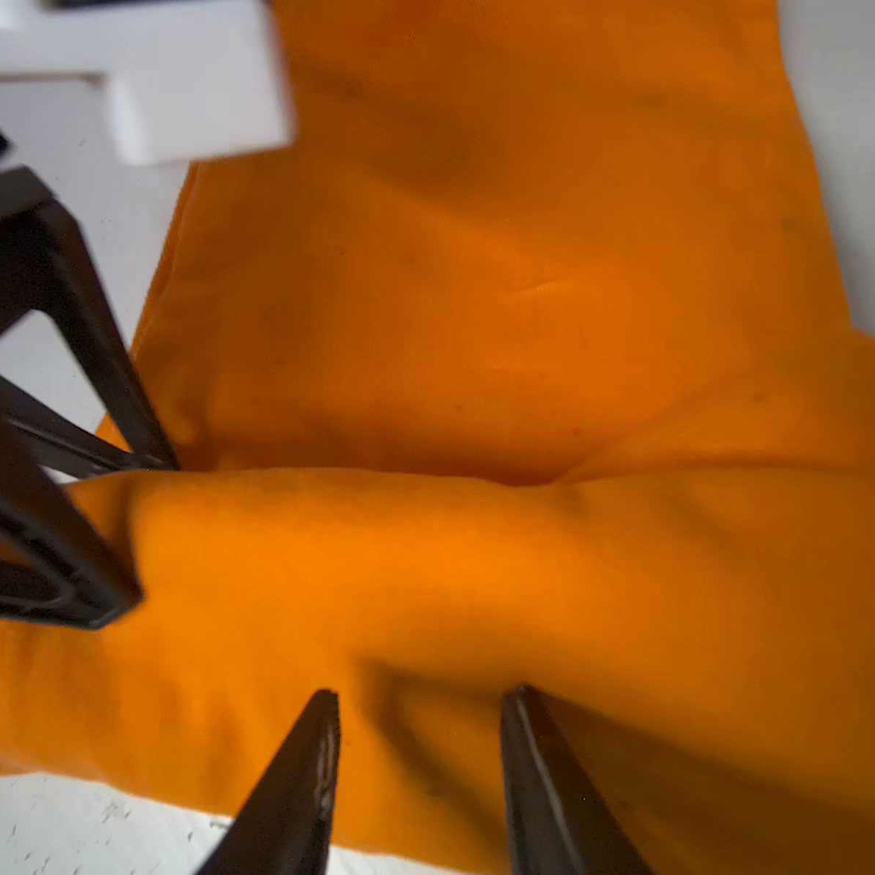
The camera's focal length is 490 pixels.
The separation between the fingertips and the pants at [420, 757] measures 1.2 centimeters.
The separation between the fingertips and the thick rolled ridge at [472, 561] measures 2.9 centimeters.
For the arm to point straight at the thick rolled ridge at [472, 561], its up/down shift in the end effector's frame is 2.0 centimeters up.
